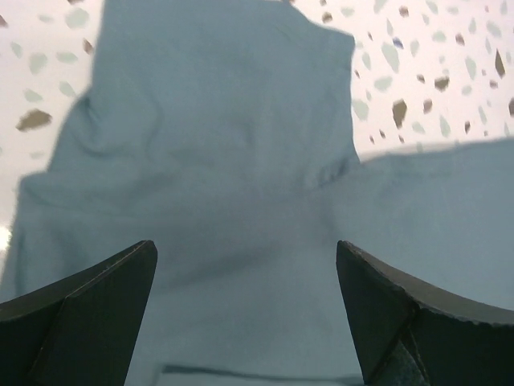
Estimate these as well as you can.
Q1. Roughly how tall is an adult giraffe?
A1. About 4.5 to 5.5 metres

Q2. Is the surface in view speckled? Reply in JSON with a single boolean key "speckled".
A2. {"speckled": true}

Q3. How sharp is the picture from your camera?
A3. The picture is somewhat soft and blurry, with little fine detail visible.

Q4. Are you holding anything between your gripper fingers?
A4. No, there is nothing held between my gripper fingers.

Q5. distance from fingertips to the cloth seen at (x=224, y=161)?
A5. 0.093 m

